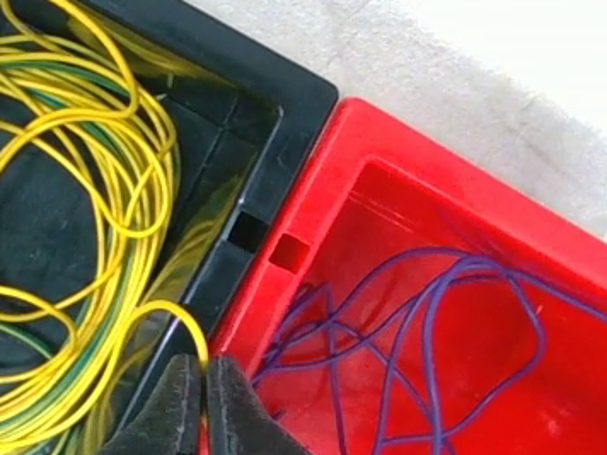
Operator: For this image, determine the depth of the red bin at pixel (585,435).
1. 8.4 centimetres
2. 5.3 centimetres
3. 13.3 centimetres
4. 21.1 centimetres
Robot: 4
Operator: Which is the closer of the two, the black bin at pixel (277,82) or the spot at (34,184)?
1. the spot at (34,184)
2. the black bin at pixel (277,82)
Robot: 2
Operator: Need depth of the spot at (229,406) from the camera.
1. 10.7 centimetres
2. 6.5 centimetres
Robot: 1
